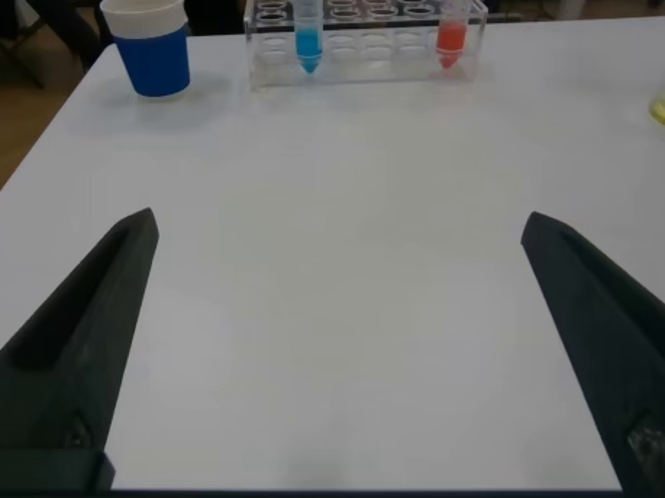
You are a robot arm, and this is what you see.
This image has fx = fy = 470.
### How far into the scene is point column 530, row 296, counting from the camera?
28.8 centimetres.

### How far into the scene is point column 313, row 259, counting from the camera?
30.7 centimetres.

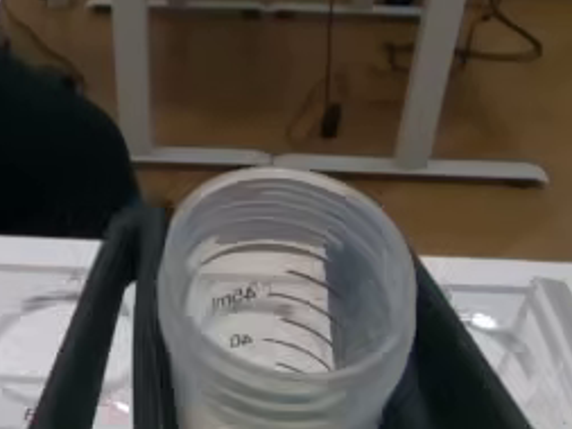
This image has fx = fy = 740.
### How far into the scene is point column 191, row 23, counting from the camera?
229.6 centimetres.

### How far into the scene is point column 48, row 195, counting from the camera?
72.8 centimetres.

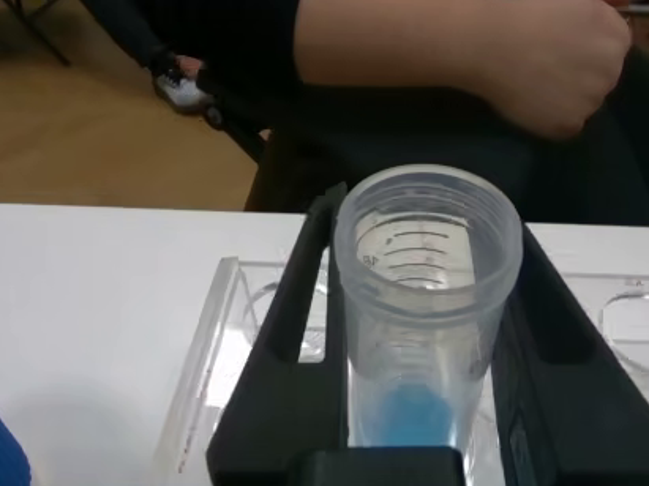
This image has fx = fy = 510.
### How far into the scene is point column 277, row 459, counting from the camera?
7.5 centimetres.

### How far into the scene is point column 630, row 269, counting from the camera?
24.0 centimetres.

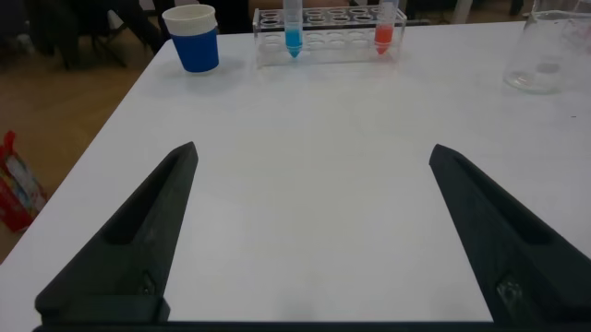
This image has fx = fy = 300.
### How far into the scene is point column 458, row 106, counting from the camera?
39.7 centimetres.

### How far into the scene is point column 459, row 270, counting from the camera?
22.9 centimetres.

